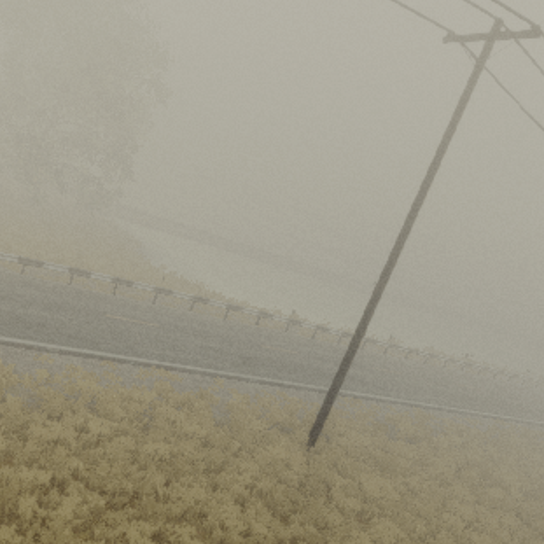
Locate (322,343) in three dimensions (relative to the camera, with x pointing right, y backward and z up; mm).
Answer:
(2714, -30903, -4096)

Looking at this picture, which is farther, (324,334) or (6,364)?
(324,334)

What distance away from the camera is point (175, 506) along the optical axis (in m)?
10.4

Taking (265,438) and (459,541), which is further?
(265,438)

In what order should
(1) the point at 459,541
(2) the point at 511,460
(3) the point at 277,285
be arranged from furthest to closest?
(3) the point at 277,285 > (2) the point at 511,460 > (1) the point at 459,541

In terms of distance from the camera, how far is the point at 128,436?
12221 millimetres

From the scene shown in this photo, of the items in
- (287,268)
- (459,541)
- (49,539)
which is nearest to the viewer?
(49,539)

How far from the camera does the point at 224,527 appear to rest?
10.8m

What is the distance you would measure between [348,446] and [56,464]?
10.0m

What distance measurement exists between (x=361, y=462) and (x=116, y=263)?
19.4m

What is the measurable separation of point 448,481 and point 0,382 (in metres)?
13.9

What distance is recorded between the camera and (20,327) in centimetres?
1642

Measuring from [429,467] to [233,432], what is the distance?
729 cm

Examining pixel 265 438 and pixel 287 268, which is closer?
pixel 265 438

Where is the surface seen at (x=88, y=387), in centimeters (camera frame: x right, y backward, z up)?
(-504, -1474, -319)

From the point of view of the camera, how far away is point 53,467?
10437mm

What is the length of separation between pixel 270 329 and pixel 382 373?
6204 millimetres
